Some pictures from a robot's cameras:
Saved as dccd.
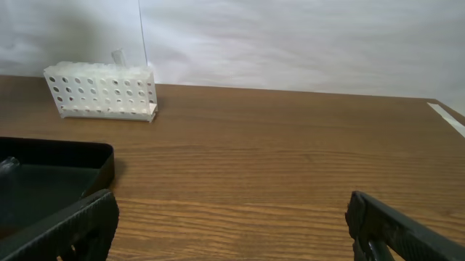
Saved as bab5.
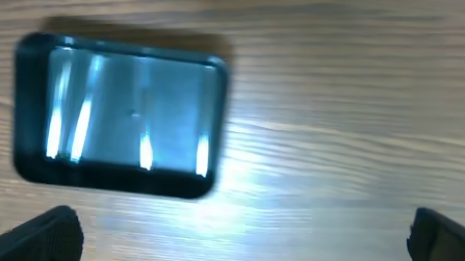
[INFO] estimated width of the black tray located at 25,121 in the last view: 19 centimeters.
